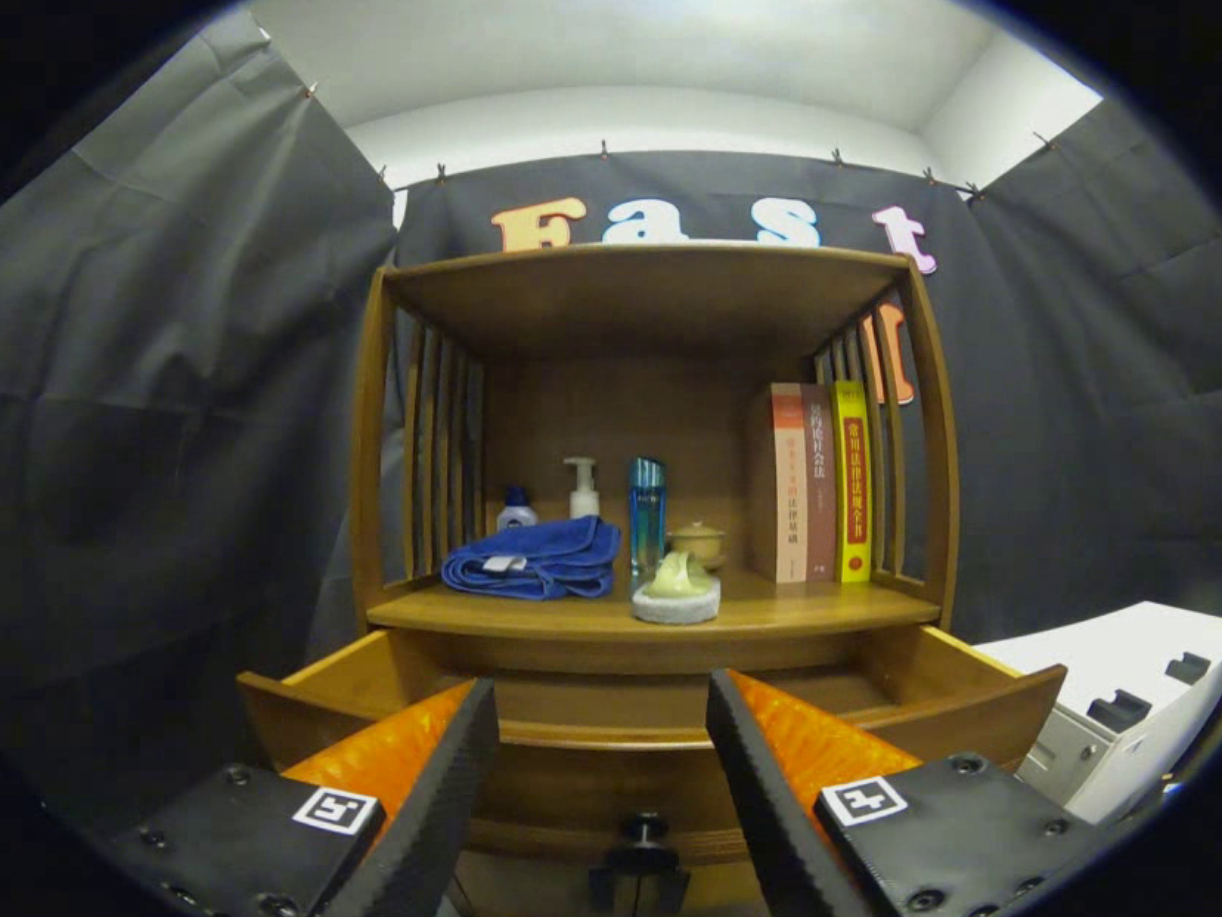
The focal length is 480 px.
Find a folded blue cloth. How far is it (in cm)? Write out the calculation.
Pixel: (534, 557)
Endpoints: (447, 557), (616, 557)
Apparent size = 616 − 447 = 169 px
Real size ≈ 19.3 cm
Distance = focal length × real size / apparent size = 480 × 19.3 / 169 = 54.8 cm
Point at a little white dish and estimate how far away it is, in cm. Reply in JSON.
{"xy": [675, 600], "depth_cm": 40.4}
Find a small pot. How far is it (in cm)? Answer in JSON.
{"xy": [700, 539], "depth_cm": 66.3}
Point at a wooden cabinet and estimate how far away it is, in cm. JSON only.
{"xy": [656, 431], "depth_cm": 76.2}
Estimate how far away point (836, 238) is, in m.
1.04
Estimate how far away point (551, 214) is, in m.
1.17
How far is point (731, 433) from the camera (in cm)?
75.0
